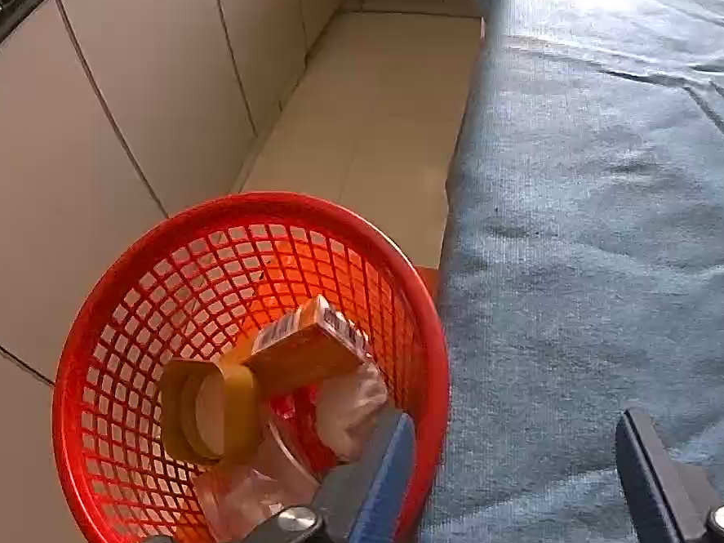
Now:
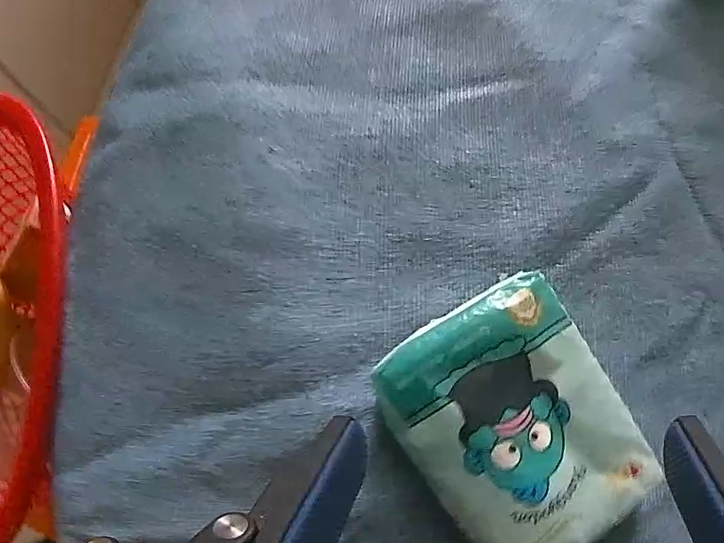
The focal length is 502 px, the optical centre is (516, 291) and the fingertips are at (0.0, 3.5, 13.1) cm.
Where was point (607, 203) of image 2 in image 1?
out of view
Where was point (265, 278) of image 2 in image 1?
[627, 380]
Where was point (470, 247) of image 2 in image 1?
out of view
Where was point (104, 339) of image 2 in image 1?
[492, 417]
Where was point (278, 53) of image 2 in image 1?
[598, 228]
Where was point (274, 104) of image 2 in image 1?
[609, 265]
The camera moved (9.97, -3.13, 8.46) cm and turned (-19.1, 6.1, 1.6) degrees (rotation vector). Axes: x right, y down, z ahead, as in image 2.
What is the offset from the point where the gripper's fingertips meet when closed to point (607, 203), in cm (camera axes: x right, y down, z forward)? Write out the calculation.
Same point in image 1: out of view, so can't triangulate
Depth: about 16.9 cm
Right of the camera = (x - centre x) * depth / focal length = (607 - 516) * 16.9 / 502 = 3.1 cm
Down from the camera = (y - centre y) * depth / focal length = (203 - 291) * 16.9 / 502 = -3.0 cm
Offset = (right, down, depth) - fingertips = (3.1, -3.0, 16.9) - (0.0, 3.5, 13.1) = (3.1, -6.5, 3.8) cm
If I closed now, would that point be between the fingertips? no
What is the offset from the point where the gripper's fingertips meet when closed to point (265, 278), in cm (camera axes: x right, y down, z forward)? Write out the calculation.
Same point in image 1: (627, 380)
Lens distortion: too large to triangulate
Depth: about 13.6 cm
Right of the camera: about -7.5 cm
Down from the camera: about -0.4 cm
Offset = (right, down, depth) - fingertips = (-7.5, -0.4, 13.6) - (0.0, 3.5, 13.1) = (-7.5, -3.9, 0.5) cm
If I closed now, would that point be between the fingertips? no
